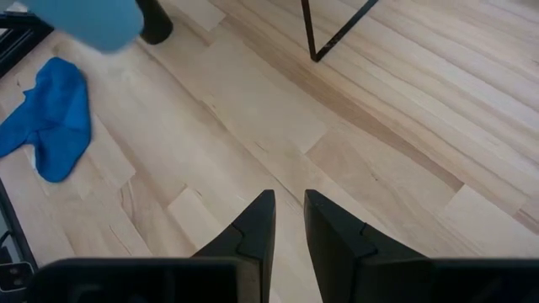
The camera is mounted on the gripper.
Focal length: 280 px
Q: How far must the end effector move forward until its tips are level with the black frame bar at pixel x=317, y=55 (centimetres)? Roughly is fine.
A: approx. 32 cm
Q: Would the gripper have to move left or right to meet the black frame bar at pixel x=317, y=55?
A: right
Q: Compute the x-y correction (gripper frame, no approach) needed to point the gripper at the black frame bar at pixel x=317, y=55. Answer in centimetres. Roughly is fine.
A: right by 6 cm and up by 5 cm
